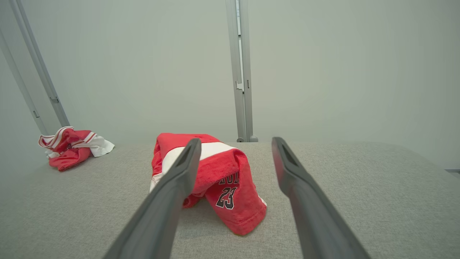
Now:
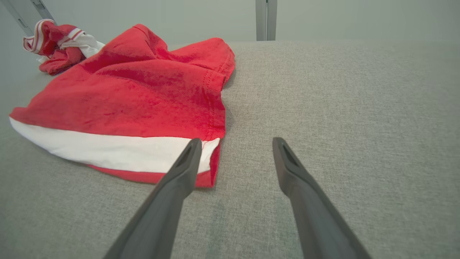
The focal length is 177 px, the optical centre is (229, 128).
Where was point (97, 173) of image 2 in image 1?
out of view
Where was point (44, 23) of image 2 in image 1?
[65, 129]
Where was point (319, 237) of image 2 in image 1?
on the gripper
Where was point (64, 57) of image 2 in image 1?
[75, 156]
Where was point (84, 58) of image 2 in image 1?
[93, 156]
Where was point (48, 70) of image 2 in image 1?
[59, 167]
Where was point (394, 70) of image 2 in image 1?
[332, 176]
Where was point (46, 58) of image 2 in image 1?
[57, 154]
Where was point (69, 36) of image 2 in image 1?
[84, 140]
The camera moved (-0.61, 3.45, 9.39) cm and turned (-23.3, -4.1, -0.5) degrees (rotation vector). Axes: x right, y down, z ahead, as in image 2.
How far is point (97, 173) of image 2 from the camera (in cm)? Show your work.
Match in image 1: out of view, so can't triangulate
Depth by eye ≈ 17.3 cm
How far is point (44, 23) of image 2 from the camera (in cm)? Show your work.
Match in image 1: (65, 129)
Lens distortion: too large to triangulate
Depth by eye ≈ 33.6 cm
